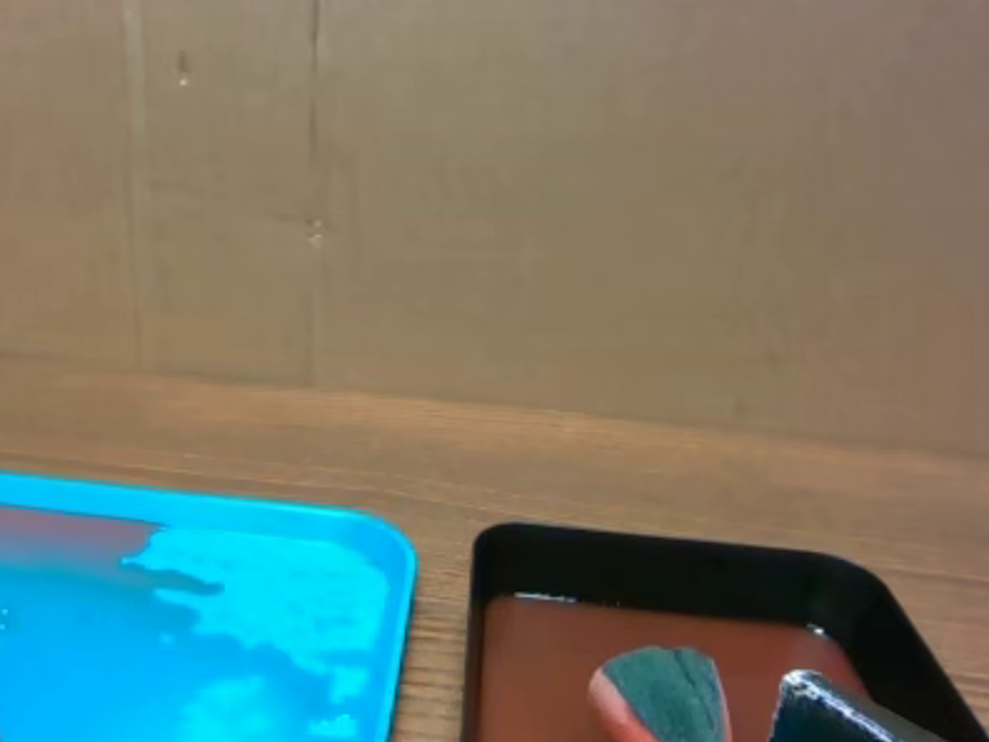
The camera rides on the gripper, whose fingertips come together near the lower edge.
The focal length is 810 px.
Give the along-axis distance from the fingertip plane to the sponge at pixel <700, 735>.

15.3 centimeters forward.

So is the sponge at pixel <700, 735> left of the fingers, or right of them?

My answer: right.

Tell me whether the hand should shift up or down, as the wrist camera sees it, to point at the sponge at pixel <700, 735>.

Shift down, then it points at the sponge at pixel <700, 735>.

